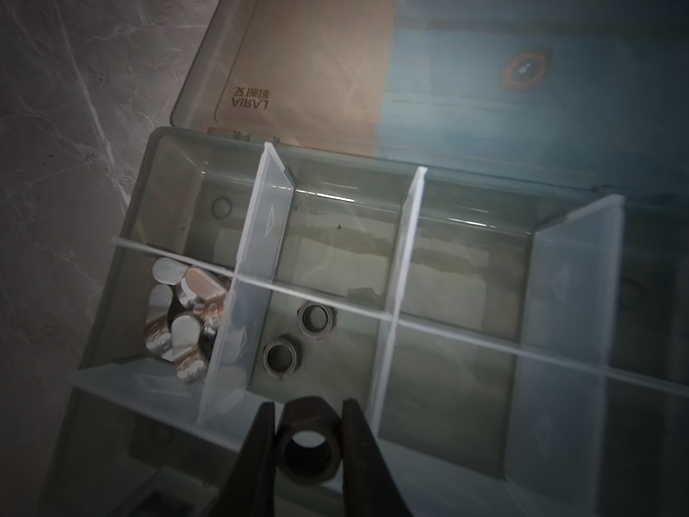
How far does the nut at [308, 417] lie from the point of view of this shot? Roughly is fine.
around 9 centimetres
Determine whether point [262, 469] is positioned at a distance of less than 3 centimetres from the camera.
no
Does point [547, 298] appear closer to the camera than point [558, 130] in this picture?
yes
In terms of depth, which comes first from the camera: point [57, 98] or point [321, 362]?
point [321, 362]
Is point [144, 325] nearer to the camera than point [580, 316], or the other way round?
point [580, 316]
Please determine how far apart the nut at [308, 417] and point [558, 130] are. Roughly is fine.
around 21 centimetres
